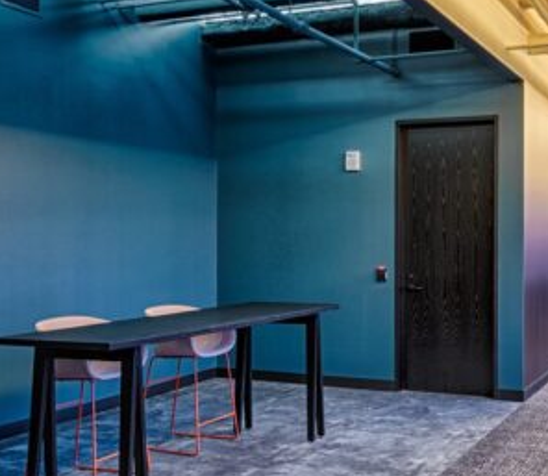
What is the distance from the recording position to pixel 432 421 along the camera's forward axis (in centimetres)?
549

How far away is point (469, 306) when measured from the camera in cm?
643

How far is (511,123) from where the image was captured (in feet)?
20.5

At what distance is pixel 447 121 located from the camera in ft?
21.3

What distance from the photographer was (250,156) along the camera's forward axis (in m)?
7.38

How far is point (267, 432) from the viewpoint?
5266 mm

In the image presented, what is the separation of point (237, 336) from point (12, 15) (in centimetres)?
258

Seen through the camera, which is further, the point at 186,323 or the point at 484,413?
the point at 484,413

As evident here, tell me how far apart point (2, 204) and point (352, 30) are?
10.3 feet

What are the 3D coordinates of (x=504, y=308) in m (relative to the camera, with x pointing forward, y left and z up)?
(6.24, -1.89, -0.58)

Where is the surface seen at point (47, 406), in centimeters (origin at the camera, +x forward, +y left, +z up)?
(382, 106, -80)

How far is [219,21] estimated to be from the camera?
7147 millimetres

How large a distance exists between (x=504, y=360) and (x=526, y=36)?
2627mm

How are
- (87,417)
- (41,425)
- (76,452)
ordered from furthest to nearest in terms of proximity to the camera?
(87,417) > (76,452) > (41,425)

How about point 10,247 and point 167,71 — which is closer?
point 10,247

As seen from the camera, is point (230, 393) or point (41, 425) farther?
point (230, 393)

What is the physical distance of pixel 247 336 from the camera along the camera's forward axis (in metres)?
5.38

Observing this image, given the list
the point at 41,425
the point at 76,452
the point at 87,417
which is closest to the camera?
the point at 41,425

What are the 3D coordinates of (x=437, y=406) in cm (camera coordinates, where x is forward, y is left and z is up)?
(600, -129, -132)

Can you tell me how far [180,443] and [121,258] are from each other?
1.83 m

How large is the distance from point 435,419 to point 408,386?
1133 mm

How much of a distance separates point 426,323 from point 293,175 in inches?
71.0

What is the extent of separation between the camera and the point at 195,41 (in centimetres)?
727
